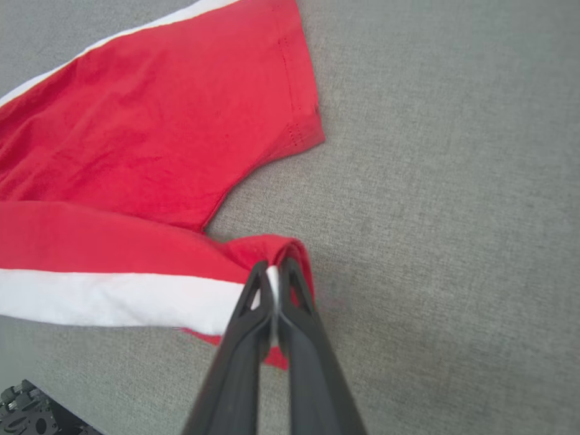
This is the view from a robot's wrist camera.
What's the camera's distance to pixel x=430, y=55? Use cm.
That's 19.6 cm.
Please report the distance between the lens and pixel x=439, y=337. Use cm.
I'd estimate 15.1 cm.
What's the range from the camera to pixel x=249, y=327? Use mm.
Roughly 73 mm.
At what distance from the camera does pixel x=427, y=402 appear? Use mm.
The depth is 146 mm.
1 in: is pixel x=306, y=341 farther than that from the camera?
yes
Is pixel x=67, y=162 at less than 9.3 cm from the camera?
no
